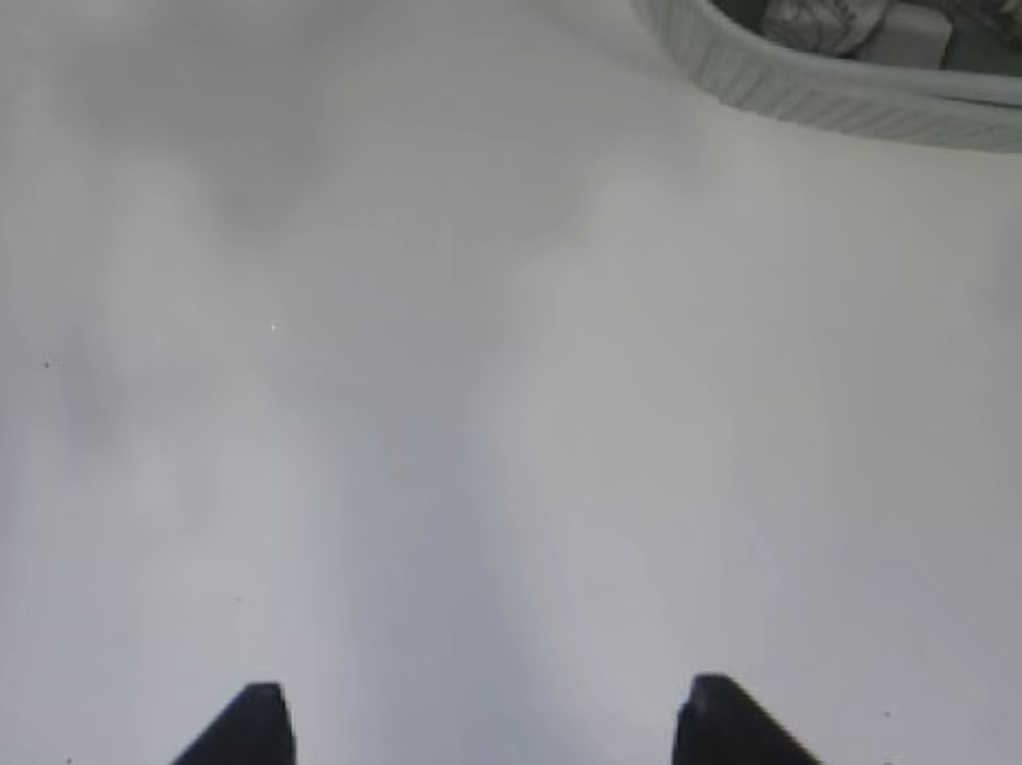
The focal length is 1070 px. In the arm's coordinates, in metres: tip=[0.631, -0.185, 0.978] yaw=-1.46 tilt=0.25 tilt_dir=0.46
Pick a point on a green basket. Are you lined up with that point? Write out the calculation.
Green basket: at (937, 108)
Where the gripper would land: (520, 450)
Gap right in the image ~ 0.083 m
Gap up in the image ~ 0.080 m
Image right, in the arm's axes = (cos(yaw), sin(yaw)) = (cos(-1.46), sin(-1.46)) = (0.111, -0.994)
Image up, in the arm's axes = (-sin(yaw), cos(yaw)) = (0.994, 0.111)
Move = gap right * image right + gap up * image up = 0.083 * (0.111, -0.994) + 0.080 * (0.994, 0.111) = (0.089, -0.074) m
Target = tip + move = (0.631, -0.185) + (0.089, -0.074) = (0.720, -0.259) m
Distance to move = sqrt(0.089**2 + (-0.074)**2) = 0.116 m
Lined up (within 0.02 m)? 0.116 >= 0.02, so no
